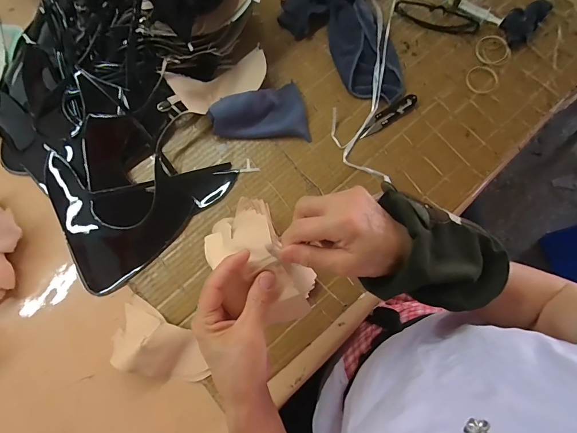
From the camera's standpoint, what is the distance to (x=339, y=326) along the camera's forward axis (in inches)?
17.72

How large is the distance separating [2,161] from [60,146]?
0.101 metres

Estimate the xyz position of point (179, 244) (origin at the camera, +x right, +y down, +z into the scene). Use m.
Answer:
(-0.156, 0.040, 0.474)

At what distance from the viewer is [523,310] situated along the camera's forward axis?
1.118 ft

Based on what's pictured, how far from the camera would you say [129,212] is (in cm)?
47.3

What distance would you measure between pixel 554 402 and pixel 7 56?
0.777 meters

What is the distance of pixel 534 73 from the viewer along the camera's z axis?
19.88 inches

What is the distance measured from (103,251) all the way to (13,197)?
6.54 inches

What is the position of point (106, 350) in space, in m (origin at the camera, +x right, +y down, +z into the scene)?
(-0.249, 0.183, 0.453)

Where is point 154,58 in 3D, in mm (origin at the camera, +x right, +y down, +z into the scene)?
(-189, -222, 466)

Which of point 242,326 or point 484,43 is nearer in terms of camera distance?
point 242,326

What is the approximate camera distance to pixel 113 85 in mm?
456

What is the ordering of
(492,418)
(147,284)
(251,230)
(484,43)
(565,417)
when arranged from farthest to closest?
(484,43), (147,284), (251,230), (492,418), (565,417)

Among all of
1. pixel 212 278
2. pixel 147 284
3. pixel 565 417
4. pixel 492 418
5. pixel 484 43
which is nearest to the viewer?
pixel 565 417

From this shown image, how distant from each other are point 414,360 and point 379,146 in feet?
1.009

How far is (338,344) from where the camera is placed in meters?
0.447

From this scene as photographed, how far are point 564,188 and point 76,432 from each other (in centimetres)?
173.2

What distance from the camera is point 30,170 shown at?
48.4 cm

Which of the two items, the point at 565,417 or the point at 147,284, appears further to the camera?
the point at 147,284

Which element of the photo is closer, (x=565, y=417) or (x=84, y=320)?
(x=565, y=417)

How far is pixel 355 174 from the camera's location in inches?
19.57

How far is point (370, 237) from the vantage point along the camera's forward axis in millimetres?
285

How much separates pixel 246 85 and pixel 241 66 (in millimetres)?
37
